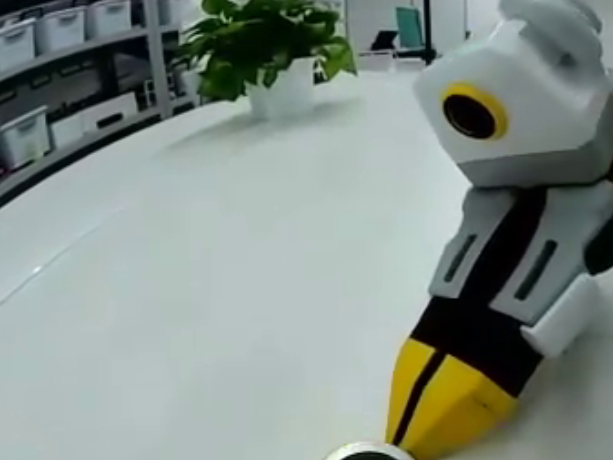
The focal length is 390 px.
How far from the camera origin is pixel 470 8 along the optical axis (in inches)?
172.16

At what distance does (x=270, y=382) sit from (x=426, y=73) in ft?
0.52

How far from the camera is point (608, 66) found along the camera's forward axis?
3.69 metres

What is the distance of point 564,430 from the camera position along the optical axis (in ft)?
0.40

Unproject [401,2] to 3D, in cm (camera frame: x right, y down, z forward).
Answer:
(108.6, -317.2, 450.6)

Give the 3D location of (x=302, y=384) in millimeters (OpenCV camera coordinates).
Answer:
(-3, 74, 176)

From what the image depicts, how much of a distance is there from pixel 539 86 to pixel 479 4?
18.608 ft

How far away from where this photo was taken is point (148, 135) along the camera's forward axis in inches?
38.32

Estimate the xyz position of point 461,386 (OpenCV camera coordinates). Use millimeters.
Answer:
(51, 52, 114)

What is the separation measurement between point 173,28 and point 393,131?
2.31m

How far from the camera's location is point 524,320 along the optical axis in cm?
10.9

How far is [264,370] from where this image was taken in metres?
0.19

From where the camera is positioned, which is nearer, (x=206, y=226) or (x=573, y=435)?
(x=573, y=435)

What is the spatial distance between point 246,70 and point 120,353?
24.95 inches

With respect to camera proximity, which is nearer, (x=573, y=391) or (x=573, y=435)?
(x=573, y=435)

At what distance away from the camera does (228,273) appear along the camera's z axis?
0.28 meters

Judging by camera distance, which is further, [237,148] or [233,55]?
[233,55]

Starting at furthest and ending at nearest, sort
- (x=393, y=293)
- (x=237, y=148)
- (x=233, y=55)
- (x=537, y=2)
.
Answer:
(x=233, y=55) > (x=237, y=148) > (x=393, y=293) > (x=537, y=2)

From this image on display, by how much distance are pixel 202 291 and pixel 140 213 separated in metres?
0.22

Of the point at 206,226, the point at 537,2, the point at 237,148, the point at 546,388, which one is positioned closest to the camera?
the point at 537,2

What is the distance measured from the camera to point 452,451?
0.13 metres

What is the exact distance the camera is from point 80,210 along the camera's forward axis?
20.01 inches

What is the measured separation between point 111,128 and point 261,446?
94.78 inches
